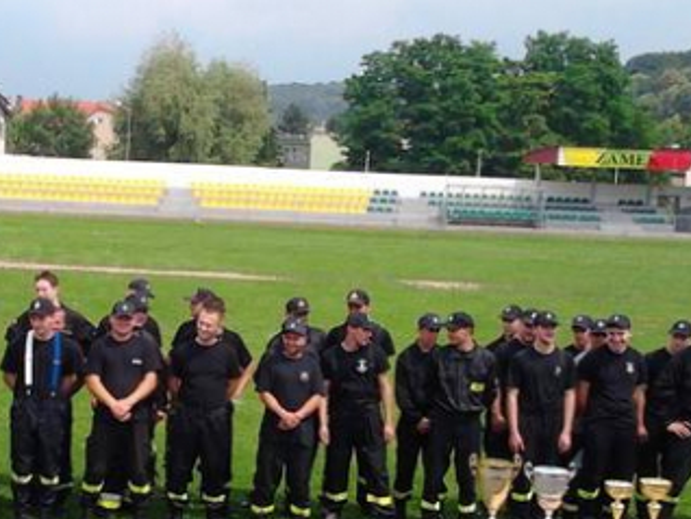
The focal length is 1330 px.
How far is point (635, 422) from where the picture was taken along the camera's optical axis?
1173 cm

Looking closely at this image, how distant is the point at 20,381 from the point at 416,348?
11.3 ft

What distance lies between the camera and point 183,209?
65461mm

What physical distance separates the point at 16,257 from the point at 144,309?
23.9 m

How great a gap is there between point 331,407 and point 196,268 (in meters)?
22.9

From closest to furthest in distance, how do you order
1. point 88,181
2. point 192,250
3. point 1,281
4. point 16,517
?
point 16,517 → point 1,281 → point 192,250 → point 88,181

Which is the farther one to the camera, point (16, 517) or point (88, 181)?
point (88, 181)

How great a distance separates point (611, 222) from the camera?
69.1 meters

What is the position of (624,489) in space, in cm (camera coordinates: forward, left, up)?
(860, -174, -145)

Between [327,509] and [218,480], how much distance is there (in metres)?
1.03

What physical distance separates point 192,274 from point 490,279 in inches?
327

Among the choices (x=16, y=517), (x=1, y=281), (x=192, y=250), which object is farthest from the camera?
(x=192, y=250)

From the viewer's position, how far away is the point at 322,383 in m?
11.0

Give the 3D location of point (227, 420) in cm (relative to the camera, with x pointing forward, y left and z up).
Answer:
(1085, 97, -132)

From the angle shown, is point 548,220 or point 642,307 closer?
point 642,307

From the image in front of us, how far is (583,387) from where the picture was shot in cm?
1191

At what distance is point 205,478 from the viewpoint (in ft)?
35.7

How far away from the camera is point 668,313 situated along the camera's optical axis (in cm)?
2842

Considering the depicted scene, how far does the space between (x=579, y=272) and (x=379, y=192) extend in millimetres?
32419

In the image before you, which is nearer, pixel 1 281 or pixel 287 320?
pixel 287 320

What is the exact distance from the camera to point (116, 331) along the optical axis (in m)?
10.8

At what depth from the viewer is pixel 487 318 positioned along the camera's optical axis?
25745 millimetres

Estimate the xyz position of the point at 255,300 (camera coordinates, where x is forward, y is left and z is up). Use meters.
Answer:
(26.41, 1.80, -0.82)
